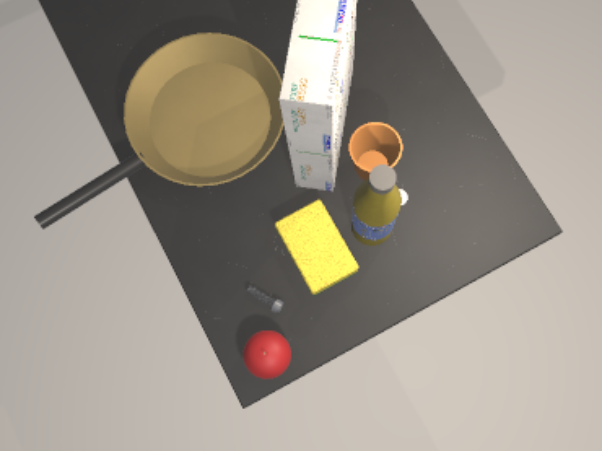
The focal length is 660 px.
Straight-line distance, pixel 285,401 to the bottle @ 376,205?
1066 mm
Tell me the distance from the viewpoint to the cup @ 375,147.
975 mm
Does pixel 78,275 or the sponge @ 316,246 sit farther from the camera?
Pixel 78,275
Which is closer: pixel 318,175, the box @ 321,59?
The box @ 321,59
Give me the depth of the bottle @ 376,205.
791 mm
